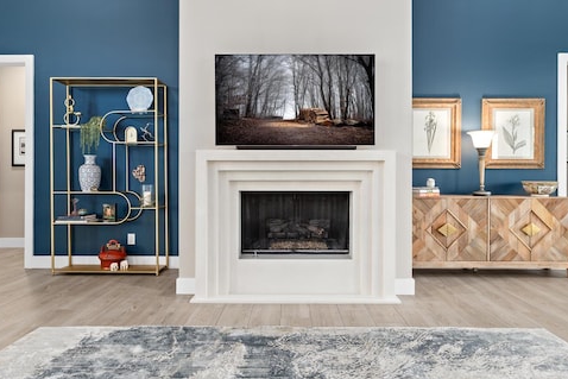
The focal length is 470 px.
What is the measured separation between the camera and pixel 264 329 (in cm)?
288

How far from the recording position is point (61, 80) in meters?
4.59

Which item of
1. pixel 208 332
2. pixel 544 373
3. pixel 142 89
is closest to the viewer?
pixel 544 373

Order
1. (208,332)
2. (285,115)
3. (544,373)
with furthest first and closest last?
(285,115), (208,332), (544,373)

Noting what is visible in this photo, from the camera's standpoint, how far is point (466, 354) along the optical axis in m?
2.46

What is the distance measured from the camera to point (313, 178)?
372 centimetres

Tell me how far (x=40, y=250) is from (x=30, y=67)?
1.93 m

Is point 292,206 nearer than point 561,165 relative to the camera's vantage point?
Yes

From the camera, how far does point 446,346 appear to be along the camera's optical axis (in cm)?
259

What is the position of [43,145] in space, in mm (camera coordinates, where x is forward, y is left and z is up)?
(5004, 2553, 469)

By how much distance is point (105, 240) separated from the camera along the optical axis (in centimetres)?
499

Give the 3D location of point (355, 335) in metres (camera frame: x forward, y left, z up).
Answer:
(2.78, -0.42, -0.86)

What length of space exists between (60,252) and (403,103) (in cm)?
378

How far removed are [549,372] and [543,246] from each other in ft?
8.31

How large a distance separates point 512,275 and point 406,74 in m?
2.31

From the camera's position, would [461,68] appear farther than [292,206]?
Yes

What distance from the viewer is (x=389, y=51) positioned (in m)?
3.86

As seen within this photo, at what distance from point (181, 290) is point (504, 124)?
11.9 ft

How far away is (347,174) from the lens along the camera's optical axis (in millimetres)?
3707

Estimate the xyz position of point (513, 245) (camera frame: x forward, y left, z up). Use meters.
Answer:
(4.44, -2.18, -0.53)

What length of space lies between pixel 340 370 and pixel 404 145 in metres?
2.16

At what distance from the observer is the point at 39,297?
12.3 ft

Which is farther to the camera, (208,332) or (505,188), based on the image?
(505,188)
